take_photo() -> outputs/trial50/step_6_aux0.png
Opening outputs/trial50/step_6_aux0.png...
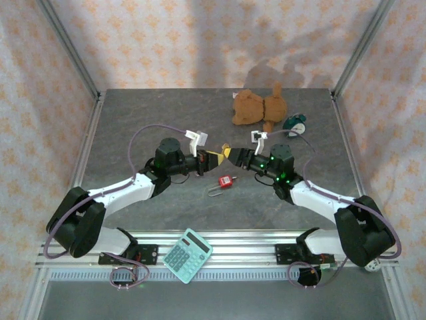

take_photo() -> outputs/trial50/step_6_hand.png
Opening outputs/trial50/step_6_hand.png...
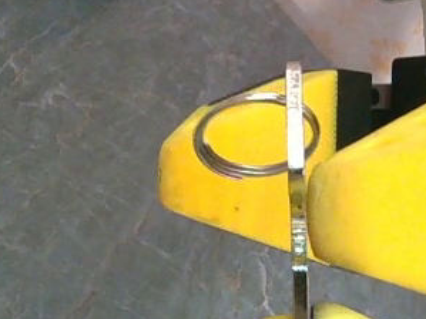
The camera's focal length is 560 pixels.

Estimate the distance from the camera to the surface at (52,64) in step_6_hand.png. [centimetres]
approximately 38.3 centimeters
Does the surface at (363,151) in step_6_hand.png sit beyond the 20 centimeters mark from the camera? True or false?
false
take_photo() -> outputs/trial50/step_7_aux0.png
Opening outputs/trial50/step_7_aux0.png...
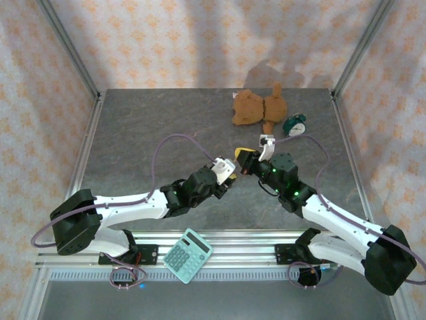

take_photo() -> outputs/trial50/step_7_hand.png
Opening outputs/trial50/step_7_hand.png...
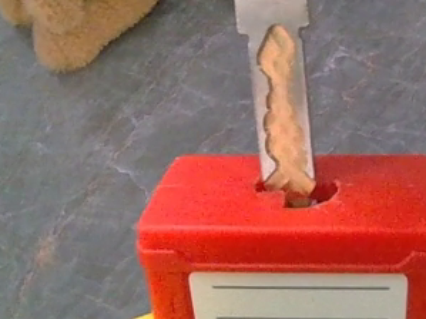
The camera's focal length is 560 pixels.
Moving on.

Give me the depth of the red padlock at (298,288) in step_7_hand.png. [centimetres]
approximately 7.0 centimeters
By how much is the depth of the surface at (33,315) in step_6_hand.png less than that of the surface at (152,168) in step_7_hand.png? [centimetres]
5.8 centimeters
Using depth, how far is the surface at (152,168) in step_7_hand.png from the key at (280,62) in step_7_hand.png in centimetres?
approximately 27.3 centimeters
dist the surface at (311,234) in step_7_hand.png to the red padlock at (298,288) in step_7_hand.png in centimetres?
approximately 0.8 centimeters
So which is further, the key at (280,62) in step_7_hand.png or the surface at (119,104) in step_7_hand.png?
the surface at (119,104) in step_7_hand.png
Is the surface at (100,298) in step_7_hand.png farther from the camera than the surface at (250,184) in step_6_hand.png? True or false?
true
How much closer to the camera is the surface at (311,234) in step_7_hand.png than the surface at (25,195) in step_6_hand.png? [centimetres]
25.1 centimeters
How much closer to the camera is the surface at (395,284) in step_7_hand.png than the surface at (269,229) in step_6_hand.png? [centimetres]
8.0 centimeters
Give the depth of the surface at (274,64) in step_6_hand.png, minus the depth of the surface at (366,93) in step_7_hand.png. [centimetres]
22.5 centimeters
